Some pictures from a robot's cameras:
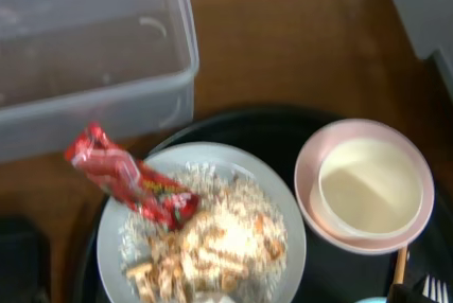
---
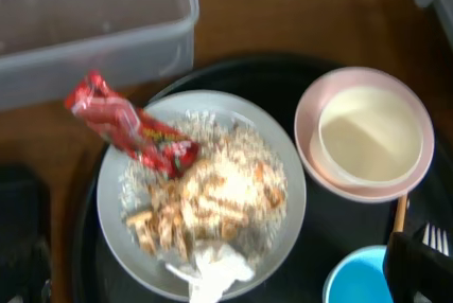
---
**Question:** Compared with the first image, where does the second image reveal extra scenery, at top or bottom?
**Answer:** bottom

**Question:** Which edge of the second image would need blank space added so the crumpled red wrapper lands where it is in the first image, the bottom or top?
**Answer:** top

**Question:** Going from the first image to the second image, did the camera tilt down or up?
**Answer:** down

